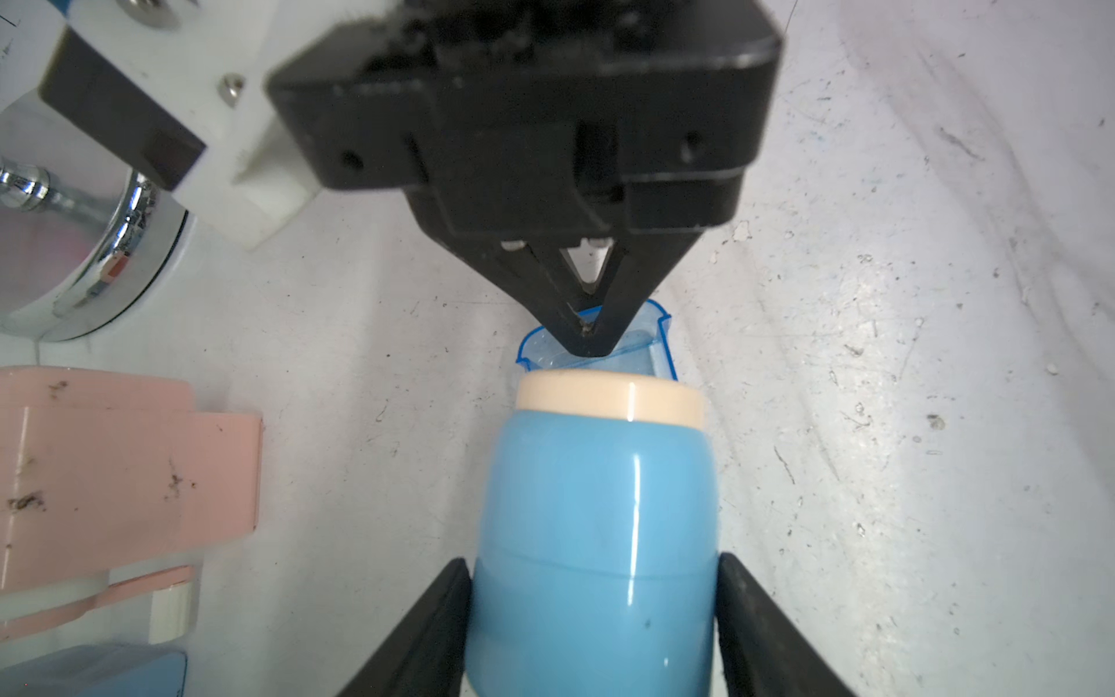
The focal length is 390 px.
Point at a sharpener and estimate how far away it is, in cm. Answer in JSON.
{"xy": [596, 512], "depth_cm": 7.3}
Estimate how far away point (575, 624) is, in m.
0.070
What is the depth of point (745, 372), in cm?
15.2
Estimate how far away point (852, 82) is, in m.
0.167
